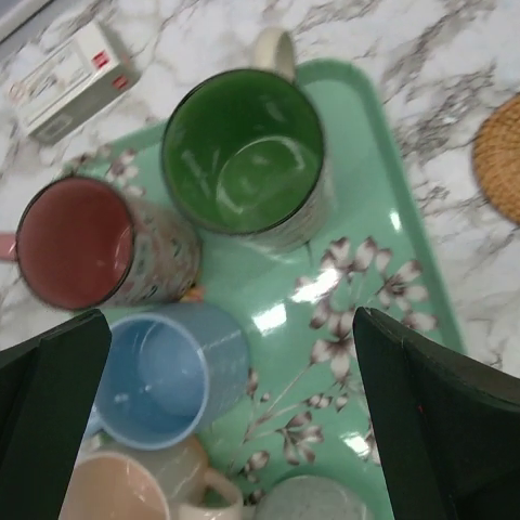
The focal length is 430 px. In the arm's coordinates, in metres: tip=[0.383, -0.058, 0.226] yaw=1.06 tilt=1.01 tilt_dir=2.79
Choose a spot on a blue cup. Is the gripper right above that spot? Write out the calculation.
Blue cup: pixel (178, 358)
Spot straight below the gripper: (302, 315)
Offset right in the image ≈ -0.107 m
Offset up in the image ≈ -0.036 m
Image right, in the arm's axes = (cos(yaw), sin(yaw)) = (cos(1.06), sin(1.06)) = (0.489, 0.872)
Image up, in the arm's axes = (-sin(yaw), cos(yaw)) = (-0.872, 0.489)
Move = offset right × image right + offset up × image up = -0.107 × (0.489, 0.872) + (-0.036) × (-0.872, 0.489) = (-0.021, -0.111) m
New position = tip + move = (0.383, -0.058) + (-0.021, -0.111) = (0.362, -0.169) m
Distance to move = √((-0.021)² + (-0.111)²) = 0.113 m
Lined up (within 0.02 m)? 0.113 ≥ 0.02, so no
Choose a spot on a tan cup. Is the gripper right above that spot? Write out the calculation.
Tan cup: pixel (118, 482)
Spot straight below the gripper: (302, 315)
Offset right in the image ≈ -0.147 m
Offset up in the image ≈ -0.134 m
Image right, in the arm's axes = (cos(yaw), sin(yaw)) = (cos(1.06), sin(1.06)) = (0.489, 0.872)
Image up, in the arm's axes = (-sin(yaw), cos(yaw)) = (-0.872, 0.489)
Move = offset right × image right + offset up × image up = -0.147 × (0.489, 0.872) + (-0.134) × (-0.872, 0.489) = (0.045, -0.194) m
New position = tip + move = (0.383, -0.058) + (0.045, -0.194) = (0.428, -0.252) m
Distance to move = √(0.045² + (-0.194)²) = 0.199 m
Lined up (within 0.02 m)? 0.199 ≥ 0.02, so no
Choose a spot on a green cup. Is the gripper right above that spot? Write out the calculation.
Green cup: pixel (243, 154)
Spot straight below the gripper: (302, 315)
Offset right in the image ≈ -0.043 m
Offset up in the image ≈ 0.133 m
Image right, in the arm's axes = (cos(yaw), sin(yaw)) = (cos(1.06), sin(1.06)) = (0.489, 0.872)
Image up, in the arm's axes = (-sin(yaw), cos(yaw)) = (-0.872, 0.489)
Move = offset right × image right + offset up × image up = -0.043 × (0.489, 0.872) + 0.133 × (-0.872, 0.489) = (-0.137, 0.028) m
New position = tip + move = (0.383, -0.058) + (-0.137, 0.028) = (0.246, -0.030) m
Distance to move = √((-0.137)² + 0.028²) = 0.140 m
Lined up (within 0.02 m)? 0.140 ≥ 0.02, so no
